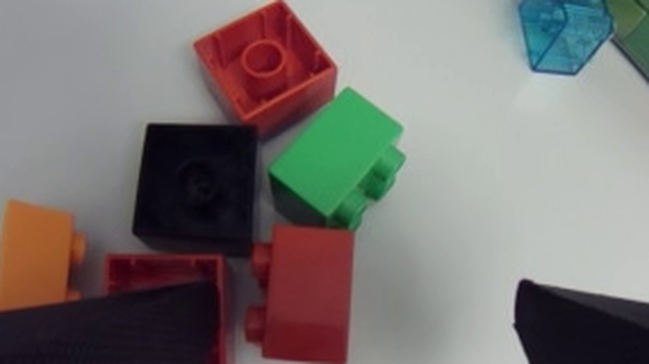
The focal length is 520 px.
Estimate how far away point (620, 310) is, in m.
0.07
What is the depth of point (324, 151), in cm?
12.8
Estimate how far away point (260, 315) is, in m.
0.11
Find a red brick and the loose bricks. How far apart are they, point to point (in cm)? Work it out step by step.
Red brick: pixel (308, 290), depth ≈ 11.4 cm
Loose bricks: pixel (194, 187), depth ≈ 13.2 cm
Gap in the image plane ≈ 4.0 cm
Depth gap = 13.2 - 11.4 = 1.8 cm
Total distance = √(gap in the image plane² + depth gap²) = √(4.0² + 1.8²) = 4.4 cm
